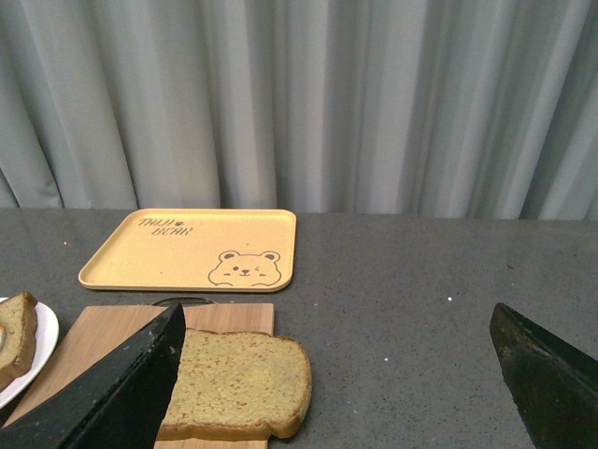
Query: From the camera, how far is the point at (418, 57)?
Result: 0.582 m
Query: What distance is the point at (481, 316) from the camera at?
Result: 0.480 m
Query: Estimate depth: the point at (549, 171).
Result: 0.681 m
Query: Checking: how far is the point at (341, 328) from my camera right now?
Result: 0.461 m
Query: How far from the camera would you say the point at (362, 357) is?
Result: 0.422 m
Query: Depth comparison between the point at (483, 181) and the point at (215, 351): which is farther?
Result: The point at (483, 181)
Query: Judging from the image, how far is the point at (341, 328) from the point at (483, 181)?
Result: 0.445 m
